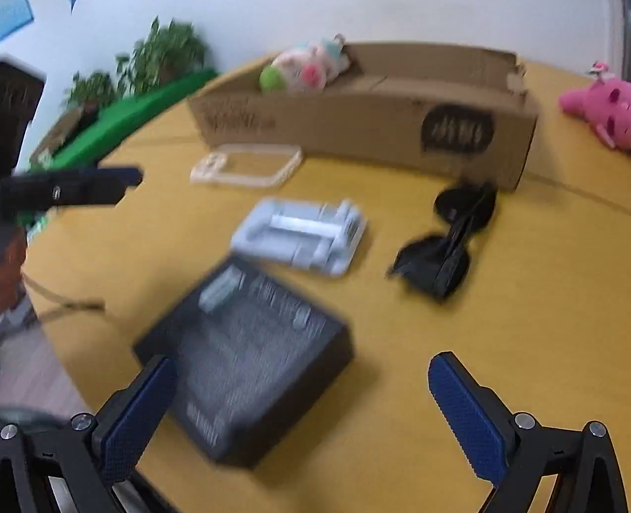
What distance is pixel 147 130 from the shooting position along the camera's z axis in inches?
26.36

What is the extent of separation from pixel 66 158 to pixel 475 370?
4.585ft

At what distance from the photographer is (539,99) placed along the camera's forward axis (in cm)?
40.7

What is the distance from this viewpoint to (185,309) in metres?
0.180

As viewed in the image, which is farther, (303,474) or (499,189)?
(499,189)

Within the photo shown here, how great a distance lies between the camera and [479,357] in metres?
0.165

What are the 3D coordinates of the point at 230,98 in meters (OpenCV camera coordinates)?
(-0.101, -0.194, 0.329)

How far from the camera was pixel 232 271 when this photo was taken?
19.3 centimetres

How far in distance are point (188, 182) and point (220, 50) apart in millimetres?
1207

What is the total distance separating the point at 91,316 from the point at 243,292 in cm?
21.1

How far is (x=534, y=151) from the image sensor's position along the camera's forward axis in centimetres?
29.5

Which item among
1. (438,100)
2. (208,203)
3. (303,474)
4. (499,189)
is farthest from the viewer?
(208,203)

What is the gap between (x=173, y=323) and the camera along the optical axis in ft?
0.570

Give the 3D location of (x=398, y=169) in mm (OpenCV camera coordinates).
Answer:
(88, -92, 308)

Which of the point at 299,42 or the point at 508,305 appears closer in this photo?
the point at 508,305

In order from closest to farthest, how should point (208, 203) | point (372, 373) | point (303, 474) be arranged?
point (303, 474) < point (372, 373) < point (208, 203)

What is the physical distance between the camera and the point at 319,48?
0.457m

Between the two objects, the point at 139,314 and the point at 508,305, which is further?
the point at 139,314

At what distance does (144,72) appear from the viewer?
3.449 feet

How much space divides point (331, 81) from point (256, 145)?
271 millimetres

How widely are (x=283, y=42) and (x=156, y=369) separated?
4.301 feet

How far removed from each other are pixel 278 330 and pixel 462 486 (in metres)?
0.138

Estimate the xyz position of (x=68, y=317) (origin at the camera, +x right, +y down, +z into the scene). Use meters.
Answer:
(-0.286, 0.068, 0.263)
